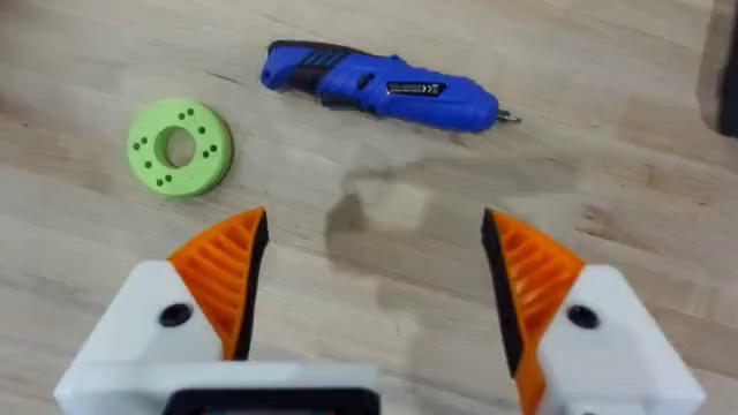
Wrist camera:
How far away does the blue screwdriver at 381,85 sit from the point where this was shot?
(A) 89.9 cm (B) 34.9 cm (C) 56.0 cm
(B) 34.9 cm
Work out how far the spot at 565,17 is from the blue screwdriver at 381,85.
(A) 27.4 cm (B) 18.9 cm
(B) 18.9 cm
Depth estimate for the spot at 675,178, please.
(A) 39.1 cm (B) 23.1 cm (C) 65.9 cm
(A) 39.1 cm
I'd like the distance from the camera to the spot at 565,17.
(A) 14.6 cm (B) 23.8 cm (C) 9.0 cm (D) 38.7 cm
(D) 38.7 cm
